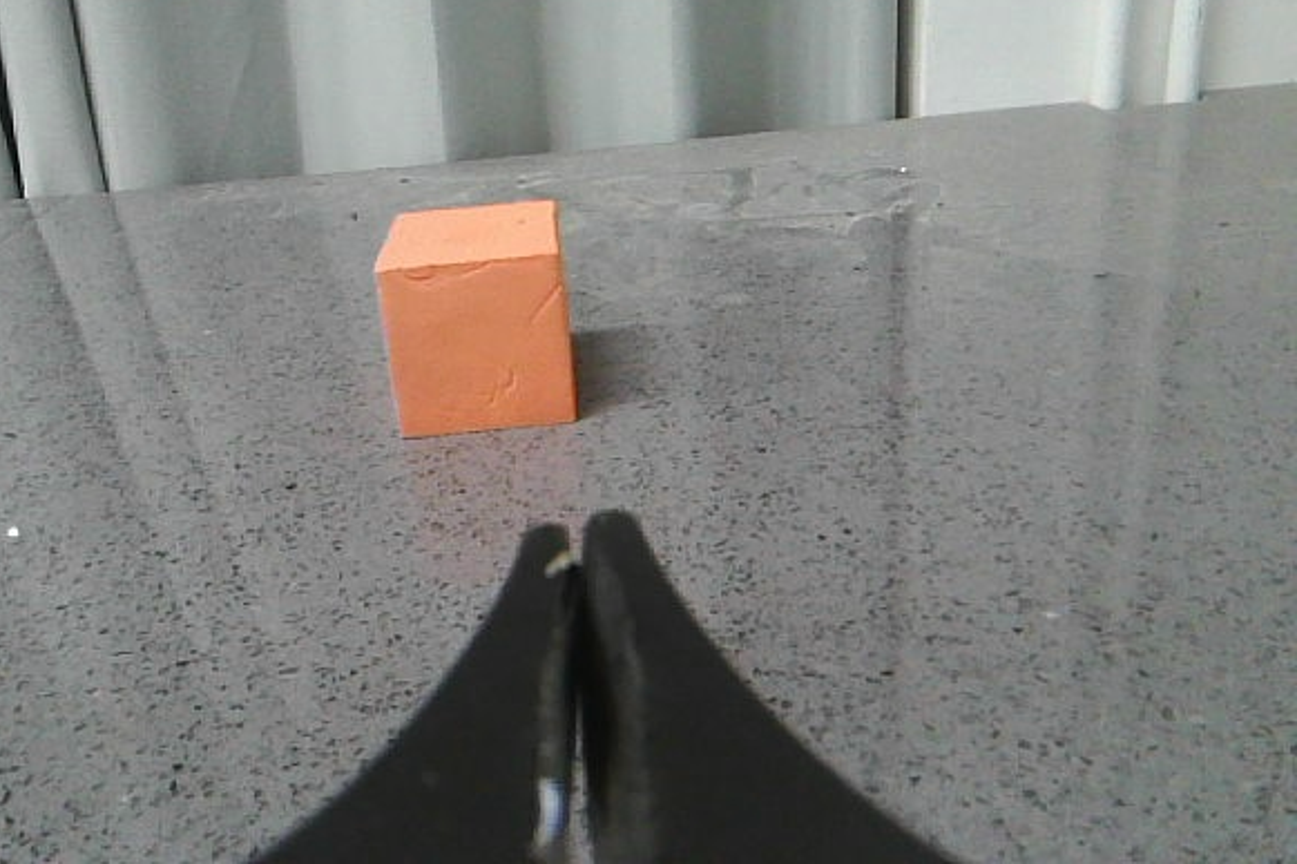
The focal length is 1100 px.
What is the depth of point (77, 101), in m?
0.723
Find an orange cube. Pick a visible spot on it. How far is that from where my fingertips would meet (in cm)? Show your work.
Where the fingertips would meet: pixel (603, 604), depth: about 11.7 cm
Orange cube: pixel (472, 277), depth: about 35.3 cm
Forward = object depth - fingertip depth = 35.3 - 11.7 = 23.6 cm
Right of the fingertips: about -3.6 cm
Down from the fingertips: about -4.0 cm
Distance = sqrt(forward^2 + right^2 + down^2) = sqrt(23.6^2 + (-3.6)^2 + (-4.0)^2) = 24.2 cm
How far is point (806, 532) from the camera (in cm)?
30.0
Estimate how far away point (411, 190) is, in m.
0.675
